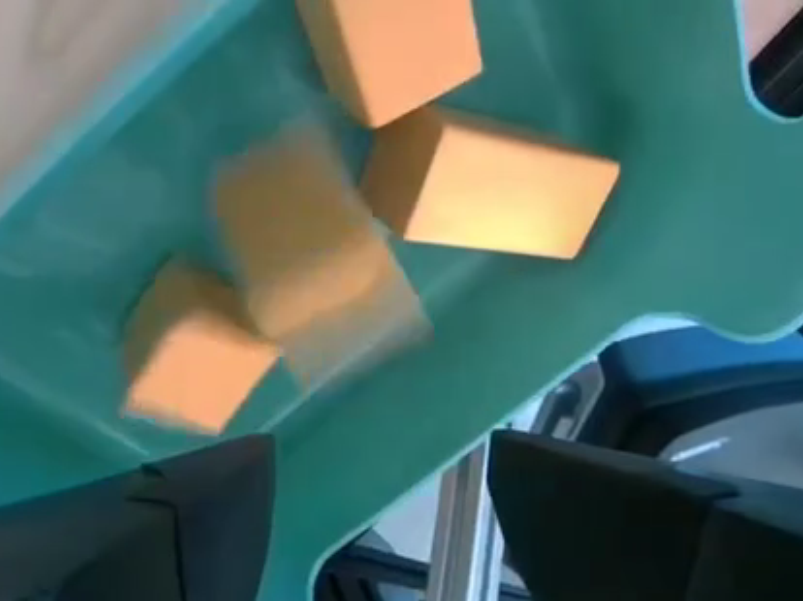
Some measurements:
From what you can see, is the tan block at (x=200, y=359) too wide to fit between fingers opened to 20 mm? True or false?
True.

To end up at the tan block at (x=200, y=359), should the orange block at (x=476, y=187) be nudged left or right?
Left.

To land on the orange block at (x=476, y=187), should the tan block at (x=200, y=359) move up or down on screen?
Up.

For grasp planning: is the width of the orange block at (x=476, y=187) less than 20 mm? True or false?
False.

